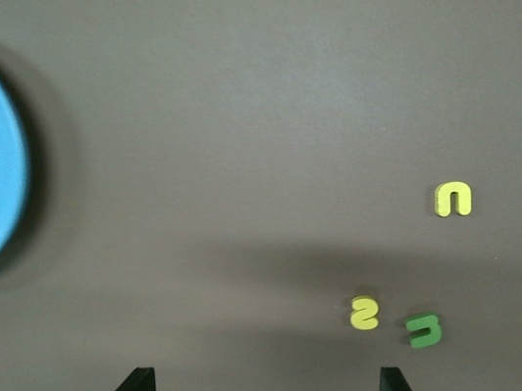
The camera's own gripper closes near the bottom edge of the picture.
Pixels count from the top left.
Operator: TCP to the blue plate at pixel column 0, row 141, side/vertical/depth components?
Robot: That's 20.6 centimetres to the left, 11.8 centimetres up and 12.6 centimetres forward.
